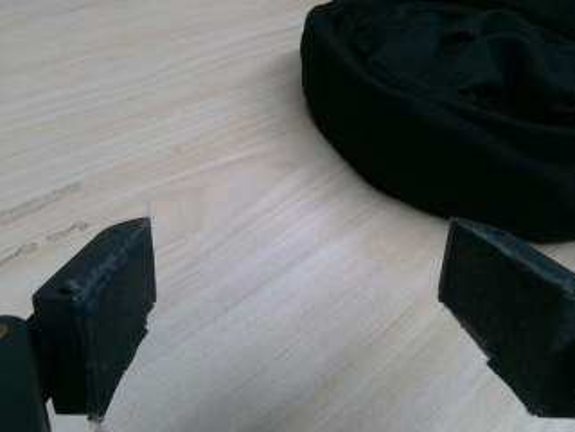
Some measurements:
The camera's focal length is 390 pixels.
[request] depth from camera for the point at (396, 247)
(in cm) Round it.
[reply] 20 cm
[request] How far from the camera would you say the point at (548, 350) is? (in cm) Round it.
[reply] 7 cm
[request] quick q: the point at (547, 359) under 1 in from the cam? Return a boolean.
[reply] false
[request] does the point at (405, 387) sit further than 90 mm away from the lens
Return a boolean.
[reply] true
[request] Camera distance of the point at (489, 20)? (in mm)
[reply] 280 mm
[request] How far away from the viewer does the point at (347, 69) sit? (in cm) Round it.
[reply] 20 cm
